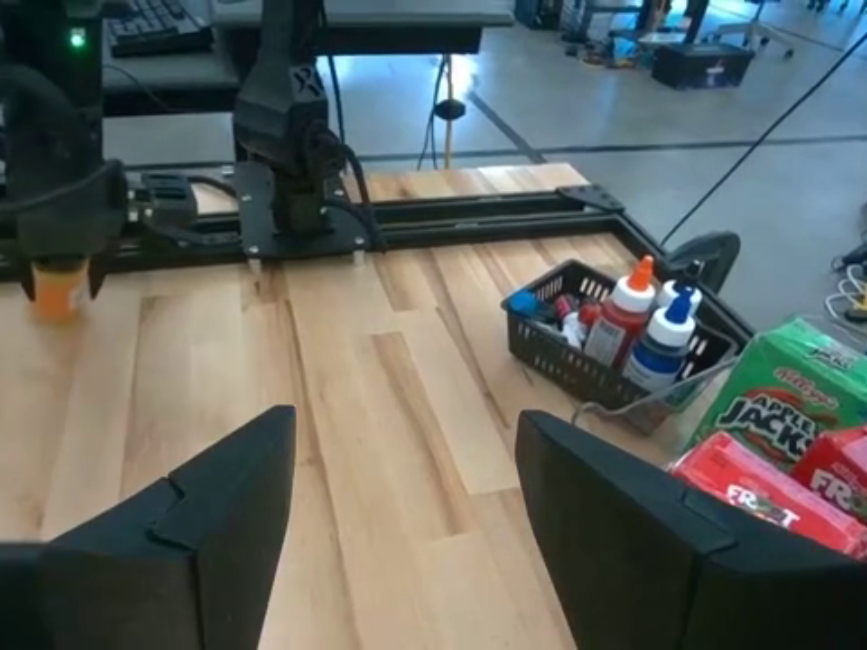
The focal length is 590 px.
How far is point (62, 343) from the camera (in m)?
0.498
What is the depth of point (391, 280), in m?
0.591
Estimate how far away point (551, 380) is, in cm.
48.8
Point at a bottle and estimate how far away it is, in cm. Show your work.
Location: (618, 324)
Endpoints: (600, 361), (651, 258)
Size in the image = sqrt((651 - 600)**2 + (361 - 258)**2) = 115 px
Actual size ~ 8.7 cm
Distance = focal length * actual size / size in the image = 590 * 8.7 / 115 = 44.6 cm
